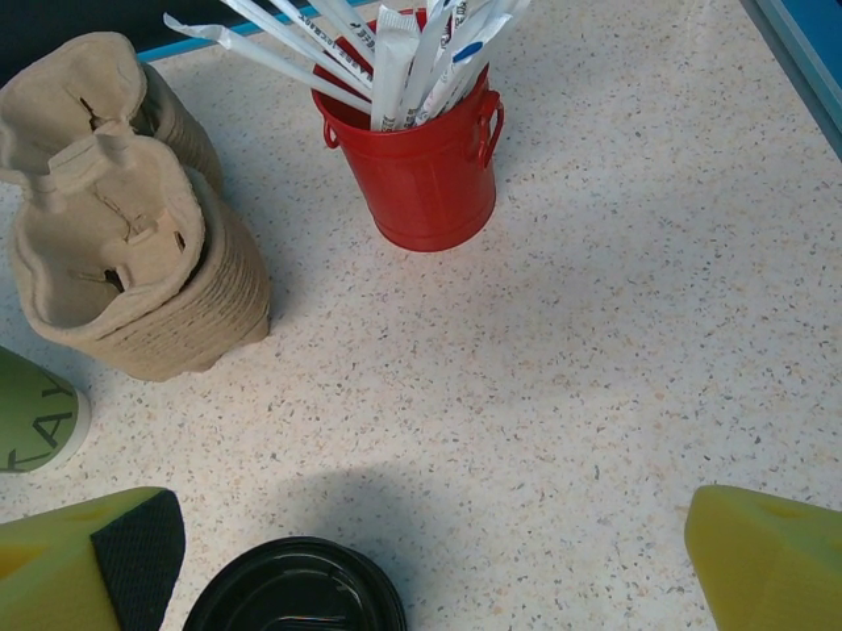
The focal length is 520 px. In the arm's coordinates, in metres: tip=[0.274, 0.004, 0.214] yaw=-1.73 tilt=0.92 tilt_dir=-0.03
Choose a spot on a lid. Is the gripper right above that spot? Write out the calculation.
Lid: at (296, 584)
Spot straight below the gripper: (495, 550)
Offset right in the picture: about -0.091 m
Offset up in the picture: about -0.015 m
Picture right, in the arm's axes = (cos(yaw), sin(yaw)) = (cos(-1.73), sin(-1.73)) = (-0.159, -0.987)
Picture up, in the arm's axes = (-sin(yaw), cos(yaw)) = (0.987, -0.159)
Move = offset right * picture right + offset up * picture up = -0.091 * (-0.159, -0.987) + (-0.015) * (0.987, -0.159) = (0.000, 0.092) m
Goal = tip + move = (0.274, 0.004) + (0.000, 0.092) = (0.274, 0.096) m
Length of the move = sqrt(0.000^2 + 0.092^2) = 0.092 m
Lined up (within 0.02 m)? 0.092 >= 0.02, so no
